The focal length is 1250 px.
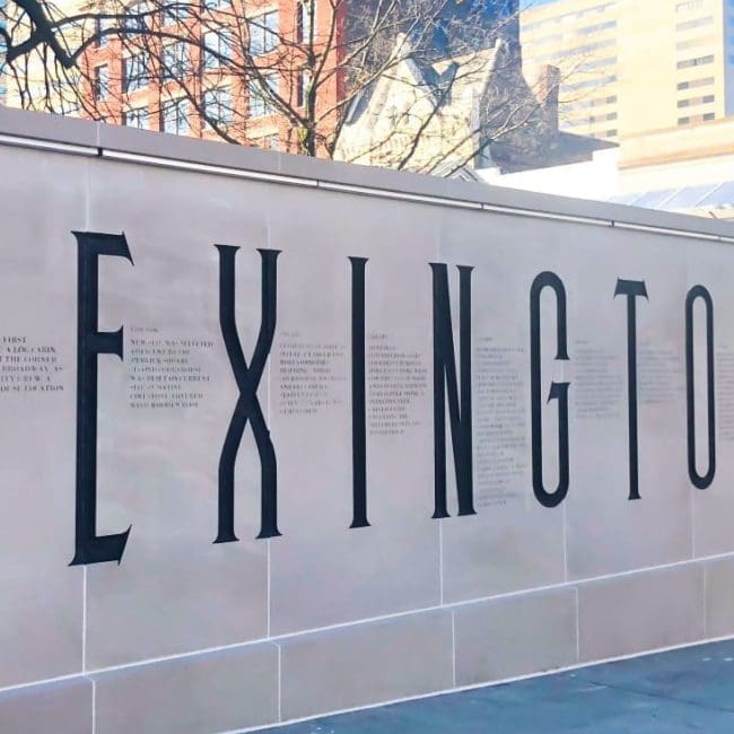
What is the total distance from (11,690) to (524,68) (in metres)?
34.4

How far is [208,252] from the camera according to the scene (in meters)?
6.14

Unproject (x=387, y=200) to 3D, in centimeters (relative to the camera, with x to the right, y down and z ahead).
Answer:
(12, -94, 699)

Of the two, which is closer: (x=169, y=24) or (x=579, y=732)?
(x=579, y=732)

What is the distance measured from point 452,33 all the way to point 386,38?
6.19 feet

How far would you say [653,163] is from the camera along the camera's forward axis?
3611 centimetres

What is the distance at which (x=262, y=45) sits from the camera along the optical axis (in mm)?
20565

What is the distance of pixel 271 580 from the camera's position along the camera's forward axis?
20.9 ft

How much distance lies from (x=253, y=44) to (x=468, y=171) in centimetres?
631

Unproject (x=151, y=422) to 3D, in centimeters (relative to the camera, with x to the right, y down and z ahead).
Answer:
(-102, 27, 590)

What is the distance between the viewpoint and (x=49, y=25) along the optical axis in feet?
37.4

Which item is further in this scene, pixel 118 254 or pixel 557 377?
pixel 557 377

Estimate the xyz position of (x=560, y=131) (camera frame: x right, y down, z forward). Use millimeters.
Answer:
(6716, -8183, 43525)

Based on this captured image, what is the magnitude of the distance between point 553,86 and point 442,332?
64.6ft

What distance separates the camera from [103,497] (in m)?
5.69

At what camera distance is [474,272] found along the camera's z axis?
748 cm

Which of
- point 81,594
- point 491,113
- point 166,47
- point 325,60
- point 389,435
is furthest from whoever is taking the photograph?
point 491,113

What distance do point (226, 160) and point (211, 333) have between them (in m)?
0.87

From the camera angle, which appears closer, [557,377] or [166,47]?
[557,377]

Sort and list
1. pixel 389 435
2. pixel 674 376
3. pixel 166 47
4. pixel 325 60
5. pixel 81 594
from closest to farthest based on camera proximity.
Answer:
pixel 81 594 < pixel 389 435 < pixel 674 376 < pixel 166 47 < pixel 325 60

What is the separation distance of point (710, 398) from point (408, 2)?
1383 cm

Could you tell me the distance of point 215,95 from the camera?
21842 millimetres

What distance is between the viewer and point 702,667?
796cm
